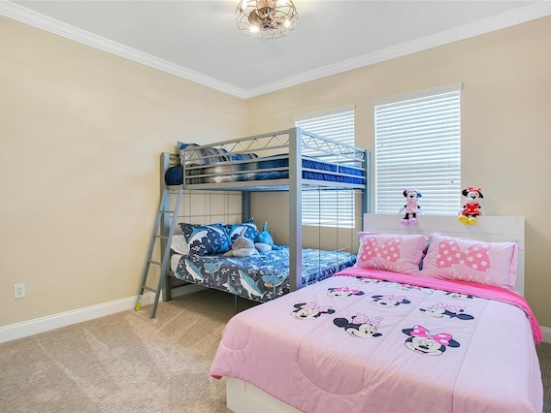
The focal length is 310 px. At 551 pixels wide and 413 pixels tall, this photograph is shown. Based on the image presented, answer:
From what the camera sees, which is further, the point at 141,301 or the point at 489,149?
the point at 141,301

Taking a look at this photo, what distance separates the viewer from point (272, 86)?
13.5 ft

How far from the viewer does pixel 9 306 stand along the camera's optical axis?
2584 mm

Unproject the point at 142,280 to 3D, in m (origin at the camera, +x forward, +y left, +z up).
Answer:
(3.39, 1.45, -0.81)

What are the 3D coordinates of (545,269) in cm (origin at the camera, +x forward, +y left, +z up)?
(240, -216, -50)

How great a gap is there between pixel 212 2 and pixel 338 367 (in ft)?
8.62

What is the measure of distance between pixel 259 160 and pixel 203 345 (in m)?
1.57

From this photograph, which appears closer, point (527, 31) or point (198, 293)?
point (527, 31)

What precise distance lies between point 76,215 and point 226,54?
2.18m

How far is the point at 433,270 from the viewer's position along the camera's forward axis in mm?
2356

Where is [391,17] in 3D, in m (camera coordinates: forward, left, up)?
(2.56, -0.98, 1.59)

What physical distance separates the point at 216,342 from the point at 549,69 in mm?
3424

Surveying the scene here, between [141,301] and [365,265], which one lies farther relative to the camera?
[141,301]

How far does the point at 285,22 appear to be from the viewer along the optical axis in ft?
8.10

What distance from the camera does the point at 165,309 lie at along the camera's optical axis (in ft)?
10.7

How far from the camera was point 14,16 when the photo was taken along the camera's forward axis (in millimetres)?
2549

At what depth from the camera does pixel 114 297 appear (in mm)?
3186

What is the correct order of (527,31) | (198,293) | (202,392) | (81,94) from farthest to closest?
(198,293) > (81,94) > (527,31) > (202,392)

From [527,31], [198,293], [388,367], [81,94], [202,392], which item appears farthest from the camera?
[198,293]

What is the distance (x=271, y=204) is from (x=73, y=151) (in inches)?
90.1

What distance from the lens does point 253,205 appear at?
175 inches

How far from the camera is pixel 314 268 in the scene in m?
2.71

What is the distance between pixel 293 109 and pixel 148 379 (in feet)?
10.6
